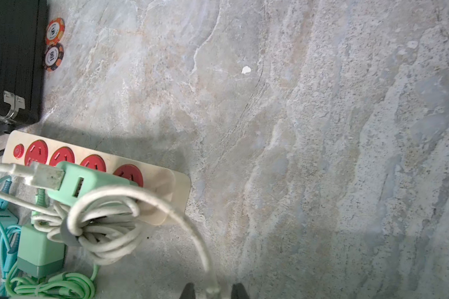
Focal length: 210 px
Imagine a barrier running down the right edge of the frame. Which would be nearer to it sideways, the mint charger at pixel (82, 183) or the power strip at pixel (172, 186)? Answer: The power strip.
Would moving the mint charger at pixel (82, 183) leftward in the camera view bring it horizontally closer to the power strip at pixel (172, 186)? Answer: No.
